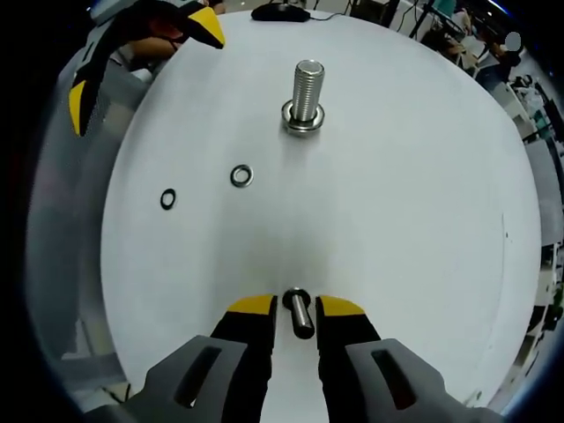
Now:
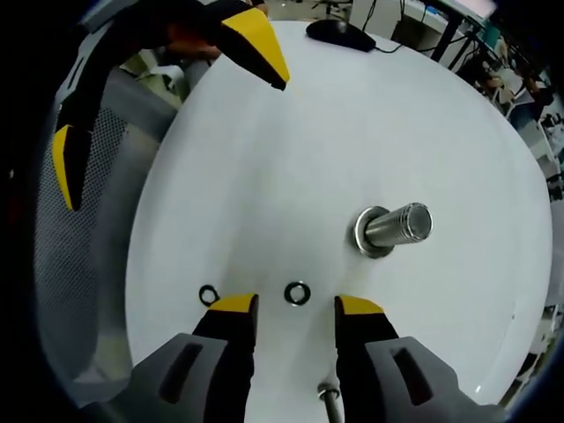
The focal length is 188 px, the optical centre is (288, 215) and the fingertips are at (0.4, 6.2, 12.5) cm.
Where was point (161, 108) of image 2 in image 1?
[136, 85]
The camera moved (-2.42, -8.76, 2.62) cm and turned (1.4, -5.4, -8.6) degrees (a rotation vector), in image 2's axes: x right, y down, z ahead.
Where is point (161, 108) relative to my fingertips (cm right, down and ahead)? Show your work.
Same point in image 1: (136, 85)
Lens distortion: too large to triangulate
Depth by eye ≈ 15.4 cm
Right of the camera ≈ -14.7 cm
Down from the camera ≈ -12.4 cm
Offset = (right, down, depth) - fingertips = (-14.7, -12.4, 15.4) - (0.4, 6.2, 12.5) = (-15.1, -18.6, 2.9) cm
Would closing now pinch that exact spot? no
